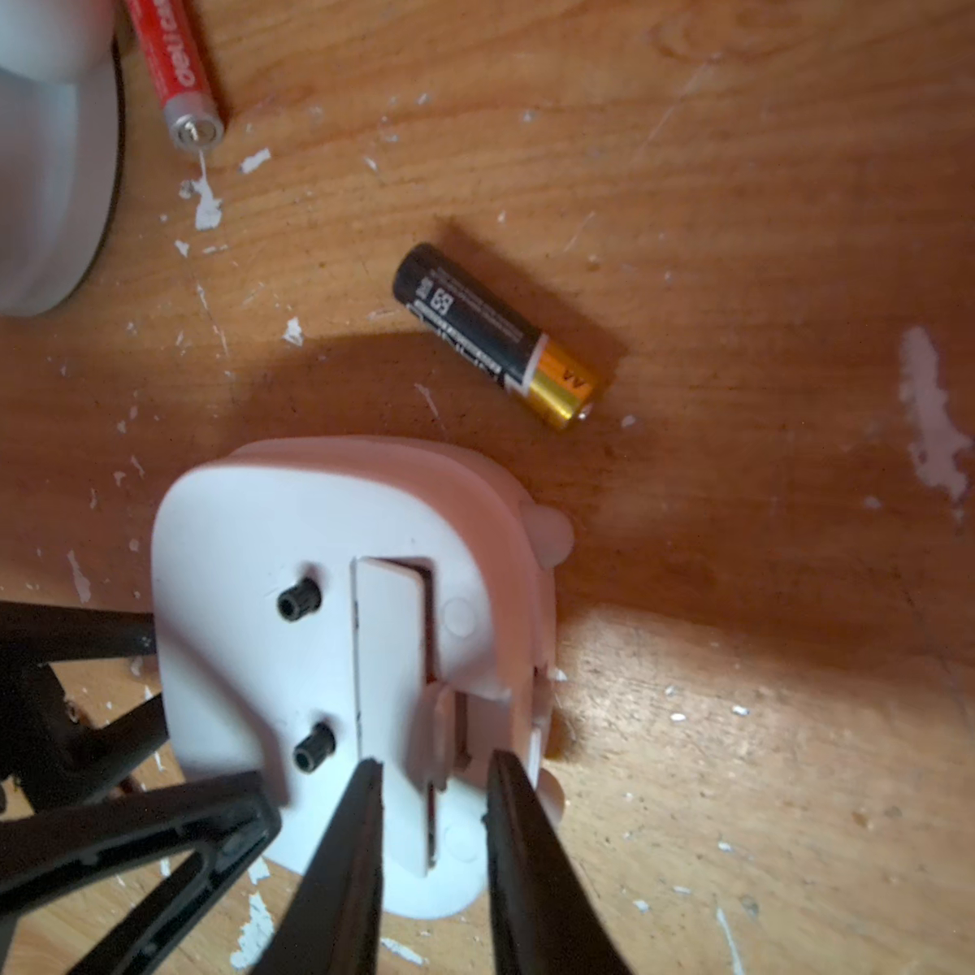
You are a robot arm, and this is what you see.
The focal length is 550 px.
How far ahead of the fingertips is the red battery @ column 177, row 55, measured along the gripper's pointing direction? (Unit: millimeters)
104 mm
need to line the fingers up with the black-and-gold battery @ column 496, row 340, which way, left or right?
Right
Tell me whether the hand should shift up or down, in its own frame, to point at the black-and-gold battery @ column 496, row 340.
Up
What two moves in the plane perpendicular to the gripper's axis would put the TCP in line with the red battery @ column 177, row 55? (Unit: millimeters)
Left by 68 mm; up by 115 mm
